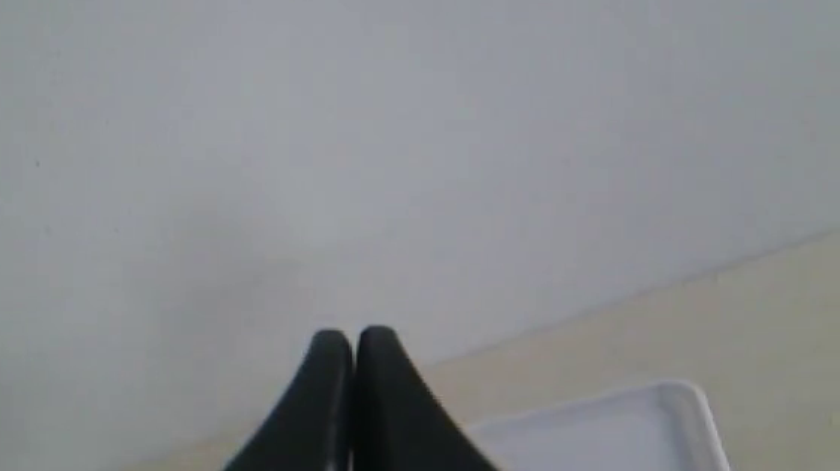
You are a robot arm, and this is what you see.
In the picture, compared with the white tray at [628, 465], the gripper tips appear higher.
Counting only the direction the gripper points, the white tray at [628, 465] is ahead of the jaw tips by 283 mm.
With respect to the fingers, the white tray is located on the right.
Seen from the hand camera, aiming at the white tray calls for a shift down.
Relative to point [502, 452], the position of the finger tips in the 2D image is higher.
